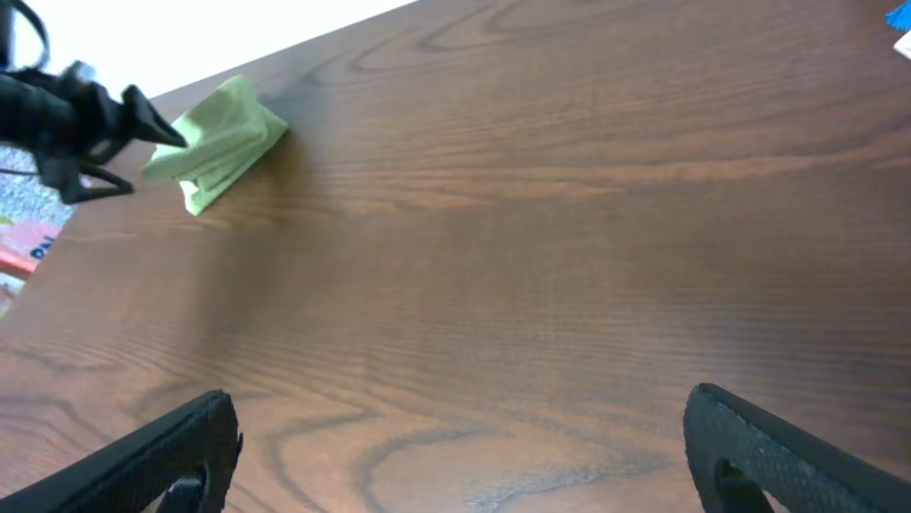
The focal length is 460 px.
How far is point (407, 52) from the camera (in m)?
0.571
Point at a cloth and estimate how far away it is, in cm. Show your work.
Position in the image: (229, 127)
Opposite edges: (173, 180), (258, 102)
Size in the image = sqrt((258 - 173)^2 + (180 - 102)^2) = 115 px
Real size ≈ 14.3 cm
Distance from the camera = focal length * real size / size in the image = 460 * 14.3 / 115 = 57.2 cm
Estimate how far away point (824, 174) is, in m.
0.277
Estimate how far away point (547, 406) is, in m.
0.288
